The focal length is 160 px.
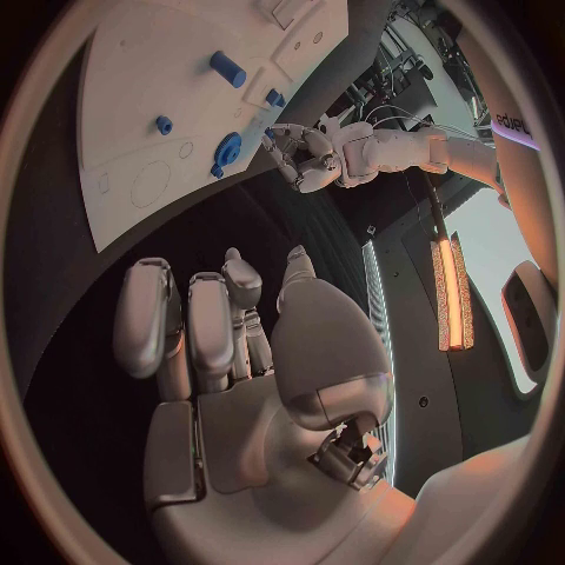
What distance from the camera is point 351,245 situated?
7.716 ft

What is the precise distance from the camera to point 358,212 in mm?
2811

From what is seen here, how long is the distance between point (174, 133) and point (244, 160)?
0.841 ft

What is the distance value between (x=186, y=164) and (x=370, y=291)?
268.3 centimetres

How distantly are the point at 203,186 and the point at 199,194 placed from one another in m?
0.045

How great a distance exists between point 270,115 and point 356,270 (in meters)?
2.178

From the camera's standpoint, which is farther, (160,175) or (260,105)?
(260,105)

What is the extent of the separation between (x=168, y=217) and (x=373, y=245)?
133.44 inches

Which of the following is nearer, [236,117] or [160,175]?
[160,175]

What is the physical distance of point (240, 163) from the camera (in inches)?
14.03

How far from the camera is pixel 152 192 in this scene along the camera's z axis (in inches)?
6.66

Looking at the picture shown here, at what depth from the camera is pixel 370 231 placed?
2936mm

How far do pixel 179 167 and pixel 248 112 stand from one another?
143 mm

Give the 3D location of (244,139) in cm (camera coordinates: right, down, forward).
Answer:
(-7.2, -24.3, 28.0)

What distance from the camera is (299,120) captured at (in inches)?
17.20

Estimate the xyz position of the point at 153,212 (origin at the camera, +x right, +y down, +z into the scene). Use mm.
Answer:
(-201, -90, 199)

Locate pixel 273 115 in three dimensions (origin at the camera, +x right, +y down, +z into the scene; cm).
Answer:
(-1.1, -30.3, 28.5)

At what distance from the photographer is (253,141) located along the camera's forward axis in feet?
1.046

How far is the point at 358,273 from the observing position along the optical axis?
7.234ft

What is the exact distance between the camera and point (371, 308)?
2115mm
